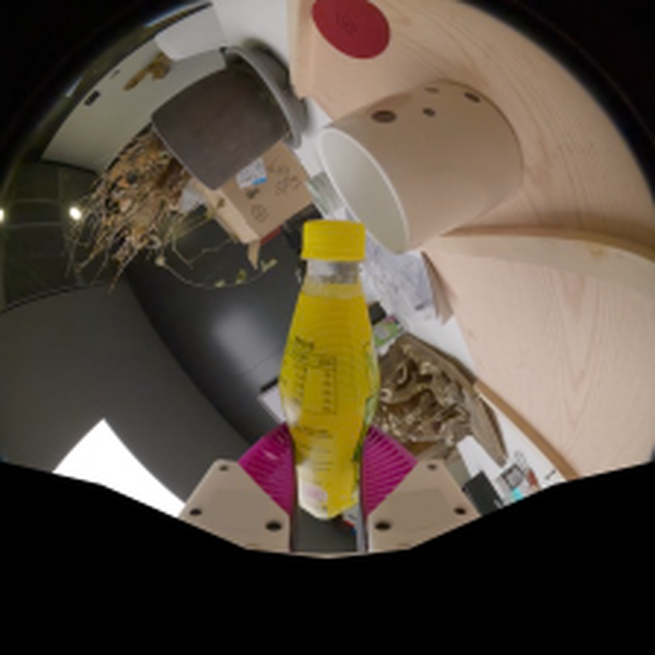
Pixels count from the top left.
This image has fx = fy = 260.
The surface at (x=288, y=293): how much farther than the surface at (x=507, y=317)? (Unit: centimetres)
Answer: 222cm
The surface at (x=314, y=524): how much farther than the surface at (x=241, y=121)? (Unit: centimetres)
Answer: 227cm
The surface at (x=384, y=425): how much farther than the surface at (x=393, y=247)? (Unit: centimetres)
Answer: 49cm
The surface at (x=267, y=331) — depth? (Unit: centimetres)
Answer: 251cm
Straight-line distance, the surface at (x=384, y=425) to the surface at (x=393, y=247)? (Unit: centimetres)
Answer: 59cm
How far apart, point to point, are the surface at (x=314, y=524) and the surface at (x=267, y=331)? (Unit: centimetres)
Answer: 252cm
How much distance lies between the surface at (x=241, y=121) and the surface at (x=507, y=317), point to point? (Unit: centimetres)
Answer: 42cm
